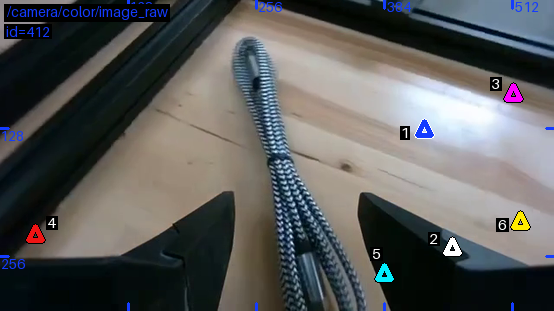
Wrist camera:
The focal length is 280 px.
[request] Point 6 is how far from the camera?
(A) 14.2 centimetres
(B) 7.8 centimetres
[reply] (A)
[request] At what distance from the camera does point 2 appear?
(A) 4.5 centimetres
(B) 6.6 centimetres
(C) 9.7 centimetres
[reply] (B)
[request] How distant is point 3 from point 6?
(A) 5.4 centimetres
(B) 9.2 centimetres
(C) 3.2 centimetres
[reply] (B)
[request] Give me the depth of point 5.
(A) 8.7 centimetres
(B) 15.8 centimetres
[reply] (A)
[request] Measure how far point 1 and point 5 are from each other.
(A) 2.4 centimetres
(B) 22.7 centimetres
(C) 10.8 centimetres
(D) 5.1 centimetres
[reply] (C)
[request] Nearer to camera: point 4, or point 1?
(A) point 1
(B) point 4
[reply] (B)
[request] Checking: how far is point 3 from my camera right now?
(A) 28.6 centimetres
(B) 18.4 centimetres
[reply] (B)
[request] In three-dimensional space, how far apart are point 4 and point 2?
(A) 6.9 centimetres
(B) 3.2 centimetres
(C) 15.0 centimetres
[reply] (C)
